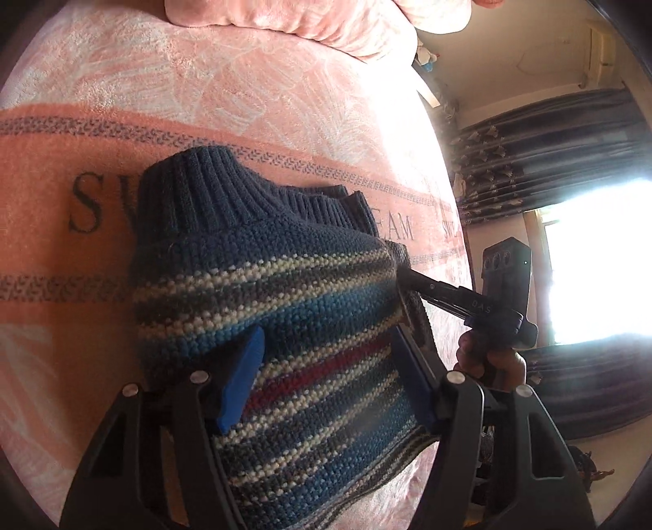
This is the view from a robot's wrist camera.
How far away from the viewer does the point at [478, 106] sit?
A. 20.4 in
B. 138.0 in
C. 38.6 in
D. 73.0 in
D. 73.0 in
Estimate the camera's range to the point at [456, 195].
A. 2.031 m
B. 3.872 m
A. 2.031 m
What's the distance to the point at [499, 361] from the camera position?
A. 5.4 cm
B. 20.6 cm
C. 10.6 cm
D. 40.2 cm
B. 20.6 cm
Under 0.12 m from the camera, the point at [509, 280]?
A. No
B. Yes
A. No
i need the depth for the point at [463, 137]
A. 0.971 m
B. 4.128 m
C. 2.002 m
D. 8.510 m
C. 2.002 m
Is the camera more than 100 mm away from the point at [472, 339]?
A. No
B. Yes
B. Yes
